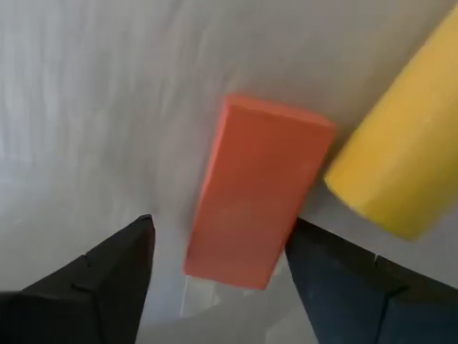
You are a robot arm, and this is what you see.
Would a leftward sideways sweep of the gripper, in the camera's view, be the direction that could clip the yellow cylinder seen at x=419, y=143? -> No
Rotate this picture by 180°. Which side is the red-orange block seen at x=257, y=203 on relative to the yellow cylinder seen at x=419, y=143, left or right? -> Right
